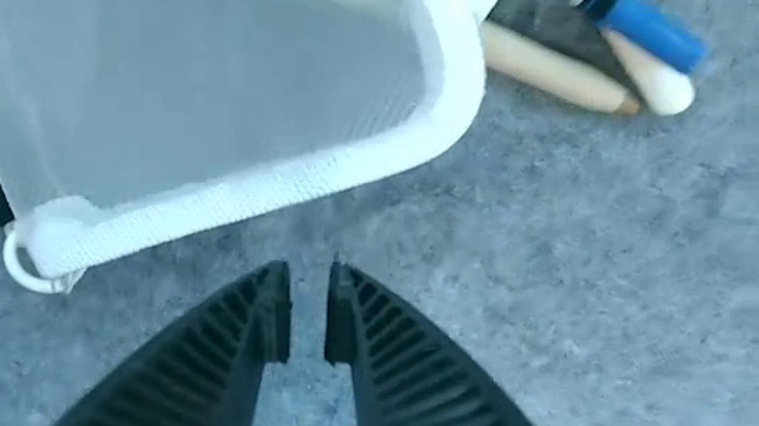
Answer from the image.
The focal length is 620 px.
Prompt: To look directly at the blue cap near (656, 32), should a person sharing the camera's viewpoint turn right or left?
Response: Right

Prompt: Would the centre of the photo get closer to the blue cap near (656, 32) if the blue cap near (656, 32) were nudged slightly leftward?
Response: Yes

